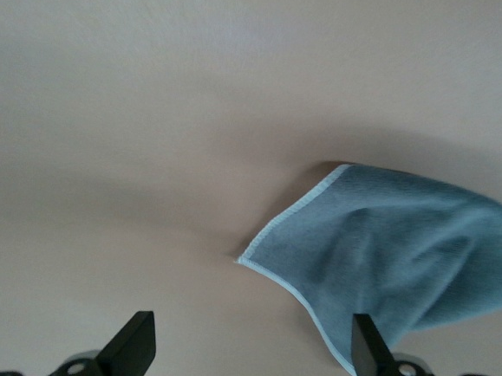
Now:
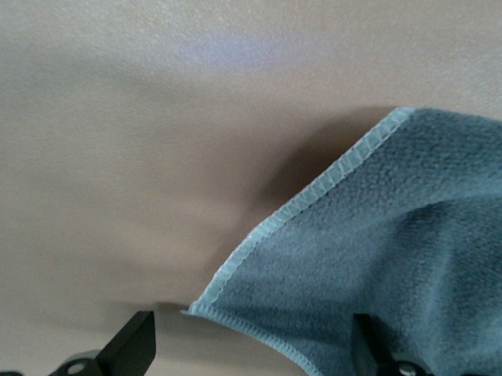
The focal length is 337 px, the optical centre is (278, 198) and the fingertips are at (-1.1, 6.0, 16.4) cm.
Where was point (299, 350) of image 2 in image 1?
[293, 286]
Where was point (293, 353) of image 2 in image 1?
[290, 288]
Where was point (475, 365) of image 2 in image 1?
[385, 292]
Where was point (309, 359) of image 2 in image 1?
[299, 290]
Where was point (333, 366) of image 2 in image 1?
[310, 294]
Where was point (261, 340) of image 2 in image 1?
[274, 280]
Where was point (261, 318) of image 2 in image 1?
[274, 268]
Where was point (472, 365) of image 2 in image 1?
[384, 292]
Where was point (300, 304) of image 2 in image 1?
[294, 260]
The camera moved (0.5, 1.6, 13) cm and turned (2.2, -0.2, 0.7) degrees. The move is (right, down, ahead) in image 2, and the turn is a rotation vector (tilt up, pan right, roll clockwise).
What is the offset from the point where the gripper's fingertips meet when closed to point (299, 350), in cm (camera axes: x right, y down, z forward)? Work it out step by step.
Match in image 1: (293, 286)
Lens distortion: small
Without the rotation = (293, 286) rotated by (-2.2, 0.2, -0.7) degrees = (296, 300)
Shift in y = 300 - 350 = -50 px
Pixels from centre = 300 - 198 = 102 px
Depth = (focal length * move down - pixels from centre * move ahead) / shift = (337 * 1.6 - 102 * 13) / (-50) = (539.2 - 1326) / (-50) = -786.8 / (-50) = 15.7 cm
Right of the camera = (x - centre x) * depth / focal length = (299 - 278) * 15.7 / 337 = 1.0 cm
Down from the camera = (y - centre y) * depth / focal length = (350 - 198) * 15.7 / 337 = 7.1 cm
From the fingertips = (right, down, depth) - fingertips = (1.0, 7.1, 15.7) - (-1.1, 6.0, 16.4) = (2.1, 1.1, -0.7) cm
Between the fingers? maybe
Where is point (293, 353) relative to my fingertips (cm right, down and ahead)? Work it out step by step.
Match in image 1: (290, 288)
Lens distortion: small
Without the rotation = (290, 288) rotated by (-2.2, 0.2, -0.7) degrees = (293, 302)
Shift in y = 302 - 353 = -51 px
Pixels from centre = 302 - 198 = 104 px
Depth = (focal length * move down - pixels from centre * move ahead) / shift = (337 * 1.6 - 104 * 13) / (-51) = (539.2 - 1352) / (-51) = -812.8 / (-51) = 15.9 cm
Right of the camera = (x - centre x) * depth / focal length = (293 - 278) * 15.9 / 337 = 0.7 cm
Down from the camera = (y - centre y) * depth / focal length = (353 - 198) * 15.9 / 337 = 7.3 cm
From the fingertips = (right, down, depth) - fingertips = (0.7, 7.3, 15.9) - (-1.1, 6.0, 16.4) = (1.8, 1.3, -0.5) cm
Between the fingers? maybe
